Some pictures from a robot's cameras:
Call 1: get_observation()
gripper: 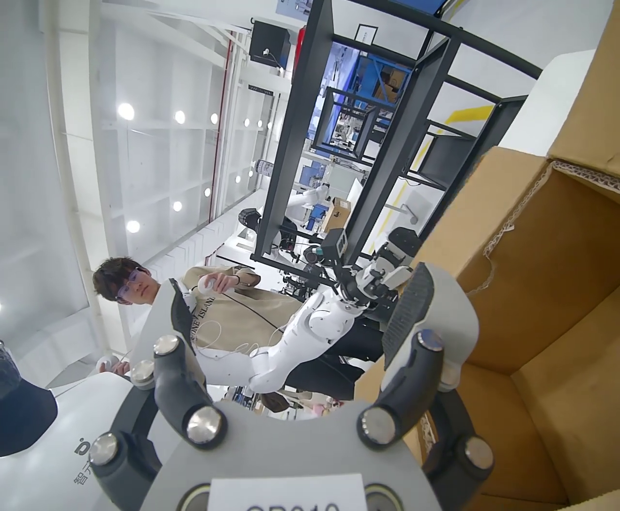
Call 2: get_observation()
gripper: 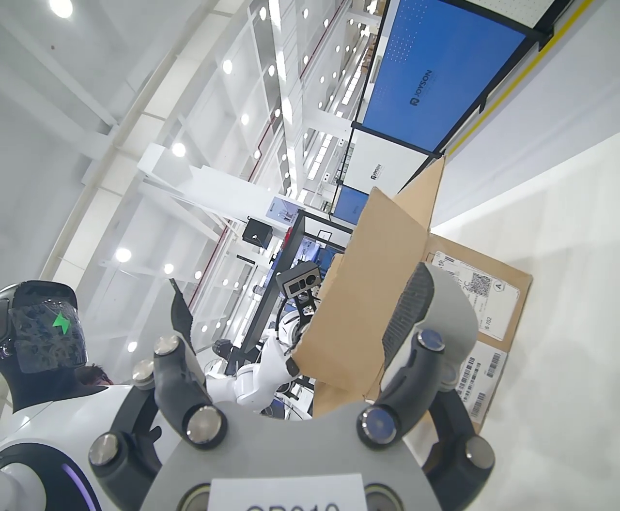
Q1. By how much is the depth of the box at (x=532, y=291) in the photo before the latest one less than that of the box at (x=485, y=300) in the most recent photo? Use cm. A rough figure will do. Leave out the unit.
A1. 9

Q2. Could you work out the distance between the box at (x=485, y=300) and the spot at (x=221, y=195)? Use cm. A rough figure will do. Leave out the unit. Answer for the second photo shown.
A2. 423

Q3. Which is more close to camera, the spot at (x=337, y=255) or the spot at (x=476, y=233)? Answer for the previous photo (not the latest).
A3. spot at (x=476, y=233)

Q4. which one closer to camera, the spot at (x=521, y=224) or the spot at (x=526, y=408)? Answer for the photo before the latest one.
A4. spot at (x=521, y=224)

